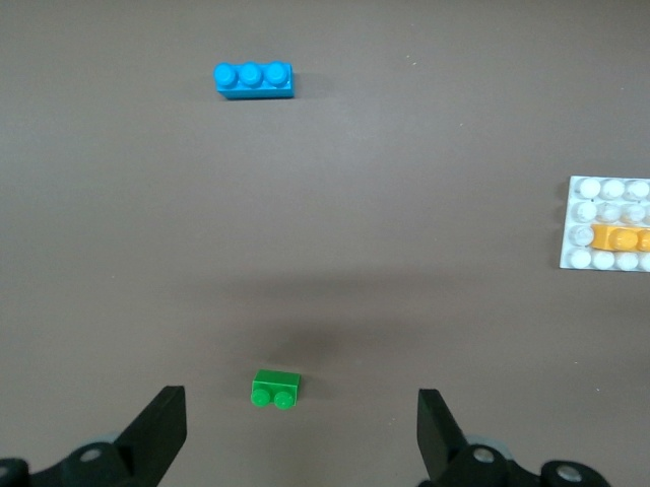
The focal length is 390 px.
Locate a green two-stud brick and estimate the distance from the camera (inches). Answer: (276, 389), 21.3in
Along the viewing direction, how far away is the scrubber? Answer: Not visible
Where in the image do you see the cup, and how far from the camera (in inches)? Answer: Not in this picture
